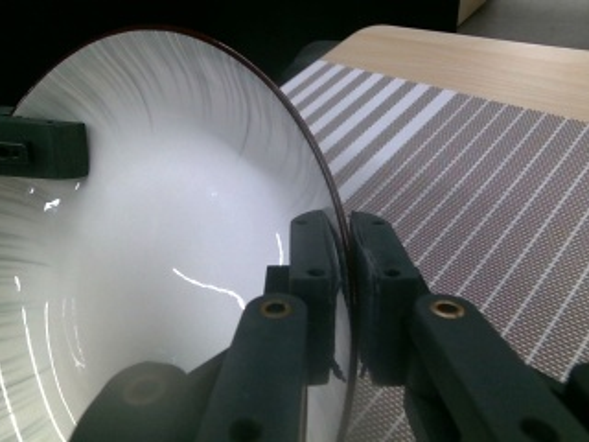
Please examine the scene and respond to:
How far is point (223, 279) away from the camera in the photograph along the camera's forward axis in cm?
15.5

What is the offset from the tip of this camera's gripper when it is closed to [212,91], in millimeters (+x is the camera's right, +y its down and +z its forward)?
(-39, -51, 24)

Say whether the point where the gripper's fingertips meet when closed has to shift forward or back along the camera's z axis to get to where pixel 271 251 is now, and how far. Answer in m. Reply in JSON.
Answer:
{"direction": "forward", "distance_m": 0.029}

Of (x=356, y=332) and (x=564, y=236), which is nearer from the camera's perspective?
(x=356, y=332)

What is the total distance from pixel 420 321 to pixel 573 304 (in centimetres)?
14.8

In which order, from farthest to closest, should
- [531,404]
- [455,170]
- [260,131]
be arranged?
1. [455,170]
2. [260,131]
3. [531,404]

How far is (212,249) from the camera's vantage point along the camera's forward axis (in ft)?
0.528

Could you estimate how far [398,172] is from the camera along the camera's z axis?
256mm

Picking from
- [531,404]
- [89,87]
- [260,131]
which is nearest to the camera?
[531,404]

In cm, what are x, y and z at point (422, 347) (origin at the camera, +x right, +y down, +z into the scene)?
(2.1, 2.0, 6.4)

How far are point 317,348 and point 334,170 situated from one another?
209 millimetres

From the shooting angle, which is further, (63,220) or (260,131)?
(63,220)

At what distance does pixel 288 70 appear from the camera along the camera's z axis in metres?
1.505

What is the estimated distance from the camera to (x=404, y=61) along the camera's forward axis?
0.344 meters

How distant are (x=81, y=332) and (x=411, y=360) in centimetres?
15.6

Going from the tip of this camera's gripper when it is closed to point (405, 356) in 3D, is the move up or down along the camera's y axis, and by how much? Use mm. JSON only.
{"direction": "down", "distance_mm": 19}

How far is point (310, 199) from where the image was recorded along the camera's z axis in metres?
0.125

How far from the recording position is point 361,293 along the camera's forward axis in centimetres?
8.4

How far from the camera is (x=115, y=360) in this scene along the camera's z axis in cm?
17.1

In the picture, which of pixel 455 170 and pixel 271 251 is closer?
pixel 271 251

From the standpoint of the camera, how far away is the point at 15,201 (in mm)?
179

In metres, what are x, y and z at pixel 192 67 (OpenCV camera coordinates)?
(-0.034, -0.051, 0.133)

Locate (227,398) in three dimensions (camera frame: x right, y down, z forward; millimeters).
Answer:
(-8, 22, 50)

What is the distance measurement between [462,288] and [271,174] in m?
0.115

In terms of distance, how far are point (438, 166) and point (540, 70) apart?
120 millimetres

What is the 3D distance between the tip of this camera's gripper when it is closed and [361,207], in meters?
0.137

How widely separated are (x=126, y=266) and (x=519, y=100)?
0.266 meters
